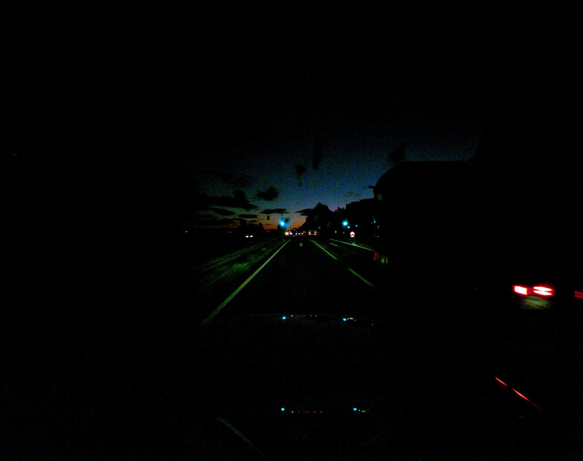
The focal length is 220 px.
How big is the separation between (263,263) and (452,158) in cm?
804

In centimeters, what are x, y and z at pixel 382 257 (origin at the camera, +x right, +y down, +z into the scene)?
(308, 98, 771)

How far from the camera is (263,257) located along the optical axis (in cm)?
1224

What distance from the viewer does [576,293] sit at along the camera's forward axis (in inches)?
92.1

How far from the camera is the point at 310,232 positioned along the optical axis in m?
63.9

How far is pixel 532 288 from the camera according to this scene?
2677 mm

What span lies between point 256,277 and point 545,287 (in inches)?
247

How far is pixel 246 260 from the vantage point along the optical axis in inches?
384

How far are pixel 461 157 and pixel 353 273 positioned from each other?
459cm

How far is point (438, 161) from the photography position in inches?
235

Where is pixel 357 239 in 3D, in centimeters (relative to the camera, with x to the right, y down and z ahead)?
(881, 146, 3108)

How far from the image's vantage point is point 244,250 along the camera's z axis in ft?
34.7

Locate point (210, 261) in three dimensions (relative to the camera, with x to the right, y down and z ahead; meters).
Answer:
(-2.49, 0.94, 6.37)

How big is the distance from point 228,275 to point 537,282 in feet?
20.9

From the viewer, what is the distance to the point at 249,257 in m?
10.1

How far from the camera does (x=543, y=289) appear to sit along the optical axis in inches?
101
